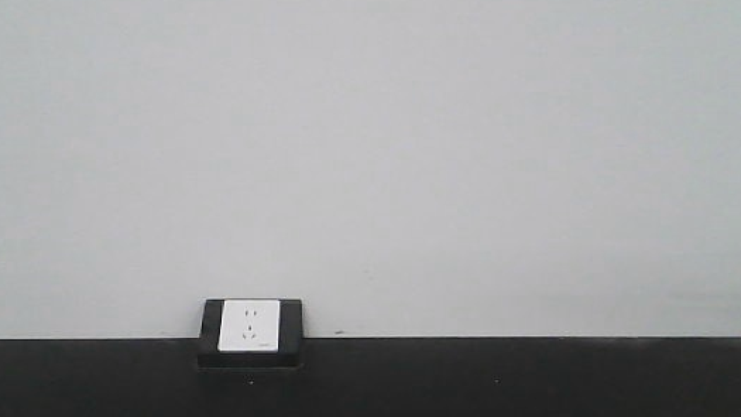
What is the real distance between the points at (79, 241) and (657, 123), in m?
0.850
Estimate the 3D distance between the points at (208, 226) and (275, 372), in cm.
23.4
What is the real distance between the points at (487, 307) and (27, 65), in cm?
73.1
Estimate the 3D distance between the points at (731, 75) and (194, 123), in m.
0.737
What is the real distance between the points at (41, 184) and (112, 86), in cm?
18.0
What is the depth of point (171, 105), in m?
0.945
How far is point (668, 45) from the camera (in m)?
0.925
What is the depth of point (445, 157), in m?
0.982
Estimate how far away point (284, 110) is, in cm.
94.9
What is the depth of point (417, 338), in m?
1.091
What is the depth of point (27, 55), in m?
0.918
